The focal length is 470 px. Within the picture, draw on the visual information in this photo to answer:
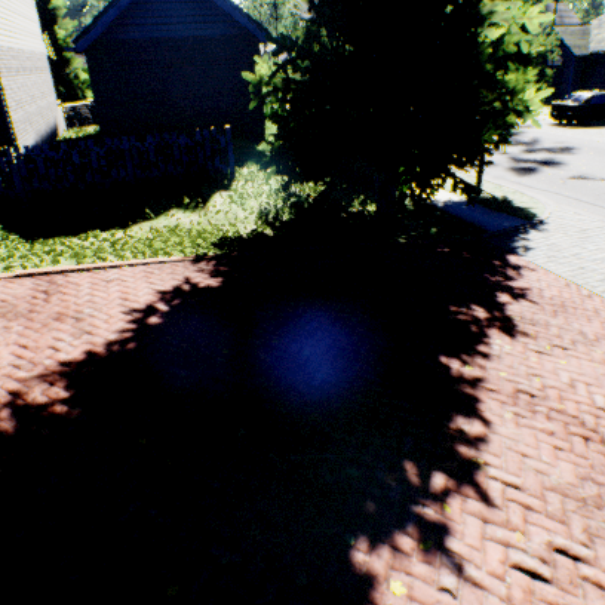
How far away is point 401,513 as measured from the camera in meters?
4.30

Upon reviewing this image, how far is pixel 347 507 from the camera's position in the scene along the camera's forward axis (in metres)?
4.30

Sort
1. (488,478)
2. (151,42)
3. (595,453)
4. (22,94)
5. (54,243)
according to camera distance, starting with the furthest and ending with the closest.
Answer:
(22,94) > (151,42) > (54,243) > (595,453) > (488,478)

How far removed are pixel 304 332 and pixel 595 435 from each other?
360 centimetres

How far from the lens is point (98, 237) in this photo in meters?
10.1

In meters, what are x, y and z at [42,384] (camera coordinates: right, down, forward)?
(-3.01, 0.92, 5.48)

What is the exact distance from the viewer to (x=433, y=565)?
154 inches

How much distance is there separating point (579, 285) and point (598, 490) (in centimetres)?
559

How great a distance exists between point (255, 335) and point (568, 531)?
4.04 m

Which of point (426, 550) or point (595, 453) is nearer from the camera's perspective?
point (426, 550)

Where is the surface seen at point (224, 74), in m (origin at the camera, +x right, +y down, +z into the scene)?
(-2.47, -7.21, 14.18)

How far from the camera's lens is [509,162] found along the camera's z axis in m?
18.6

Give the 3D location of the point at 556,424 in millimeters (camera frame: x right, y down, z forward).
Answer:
(2799, 1312, 5551)

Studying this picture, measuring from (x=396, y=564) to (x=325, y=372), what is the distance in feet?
8.17

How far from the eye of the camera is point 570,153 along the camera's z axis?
19.5 metres

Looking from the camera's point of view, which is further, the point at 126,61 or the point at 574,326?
the point at 126,61

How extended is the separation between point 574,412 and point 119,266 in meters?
7.33

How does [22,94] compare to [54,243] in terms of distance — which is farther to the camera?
[22,94]

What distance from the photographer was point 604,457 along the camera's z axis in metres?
5.15

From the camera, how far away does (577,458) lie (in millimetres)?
5097

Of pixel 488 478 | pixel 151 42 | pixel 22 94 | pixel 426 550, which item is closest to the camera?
pixel 426 550

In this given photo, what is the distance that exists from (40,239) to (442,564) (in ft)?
31.2

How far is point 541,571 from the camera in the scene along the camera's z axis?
3951mm
